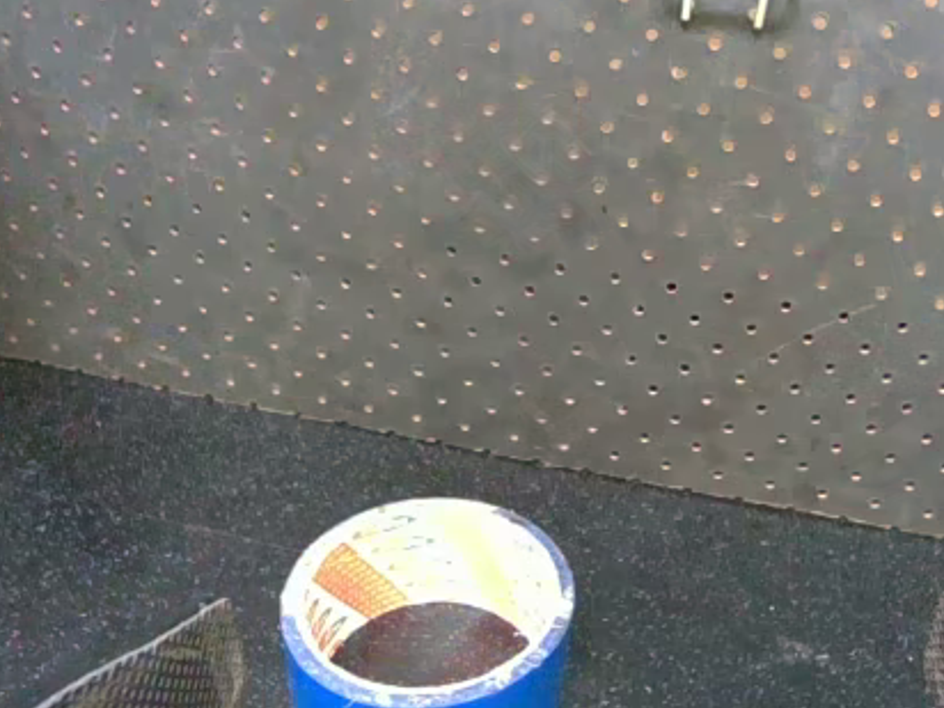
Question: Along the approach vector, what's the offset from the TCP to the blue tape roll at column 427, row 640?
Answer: 12.4 cm

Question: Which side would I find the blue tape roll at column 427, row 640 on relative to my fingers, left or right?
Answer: left

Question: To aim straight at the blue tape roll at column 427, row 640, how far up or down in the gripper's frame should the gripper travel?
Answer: 14.4 cm down

